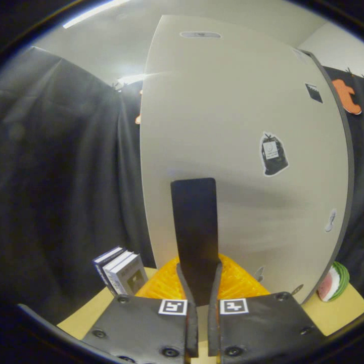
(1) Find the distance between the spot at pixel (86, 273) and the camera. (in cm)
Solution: The spot at pixel (86, 273) sits about 60.8cm away.
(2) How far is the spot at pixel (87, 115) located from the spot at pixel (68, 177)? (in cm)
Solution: Roughly 37.2cm.
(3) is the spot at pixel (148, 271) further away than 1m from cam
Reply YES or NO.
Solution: NO
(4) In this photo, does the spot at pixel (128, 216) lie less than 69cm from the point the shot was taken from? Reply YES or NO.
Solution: NO
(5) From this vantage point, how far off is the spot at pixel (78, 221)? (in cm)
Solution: That's 65.8cm.
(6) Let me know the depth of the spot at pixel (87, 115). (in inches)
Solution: I'd say 27.0in.
